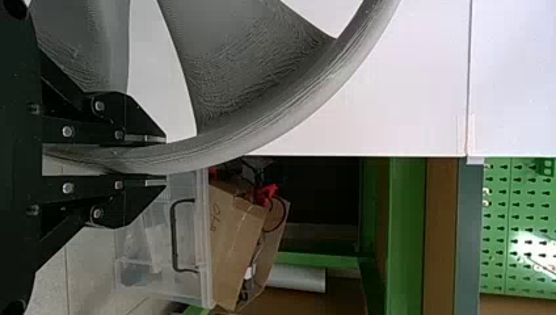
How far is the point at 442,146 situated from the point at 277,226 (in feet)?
1.982

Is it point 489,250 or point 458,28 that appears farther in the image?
point 489,250

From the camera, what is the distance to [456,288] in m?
0.365

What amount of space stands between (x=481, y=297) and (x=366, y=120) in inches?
46.24

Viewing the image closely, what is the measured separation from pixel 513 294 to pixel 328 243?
0.742 metres

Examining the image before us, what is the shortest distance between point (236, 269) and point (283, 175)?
62.6cm

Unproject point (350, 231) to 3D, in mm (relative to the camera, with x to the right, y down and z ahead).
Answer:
(322, 323, 1277)

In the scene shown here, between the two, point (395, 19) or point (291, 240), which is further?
point (291, 240)

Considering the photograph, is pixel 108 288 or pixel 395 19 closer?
pixel 395 19

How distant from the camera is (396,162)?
486mm

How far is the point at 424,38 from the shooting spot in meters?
0.354

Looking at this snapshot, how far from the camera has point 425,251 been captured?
479mm

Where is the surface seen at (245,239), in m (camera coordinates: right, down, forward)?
(-0.087, 0.206, 0.736)

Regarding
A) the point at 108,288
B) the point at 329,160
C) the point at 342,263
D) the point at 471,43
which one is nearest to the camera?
the point at 471,43

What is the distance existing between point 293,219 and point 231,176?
0.550m

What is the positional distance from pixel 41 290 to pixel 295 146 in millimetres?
628

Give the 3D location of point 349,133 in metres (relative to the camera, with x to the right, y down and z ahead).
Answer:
(0.093, -0.036, 0.377)

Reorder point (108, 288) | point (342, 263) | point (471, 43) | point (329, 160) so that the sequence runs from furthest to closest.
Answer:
point (329, 160) > point (342, 263) > point (108, 288) > point (471, 43)

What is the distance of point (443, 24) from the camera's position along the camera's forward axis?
349mm

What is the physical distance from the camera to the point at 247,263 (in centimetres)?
73.3

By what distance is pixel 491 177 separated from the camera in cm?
110.1

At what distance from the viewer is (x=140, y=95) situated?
1.439 feet

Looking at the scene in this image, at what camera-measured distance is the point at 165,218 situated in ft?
2.399
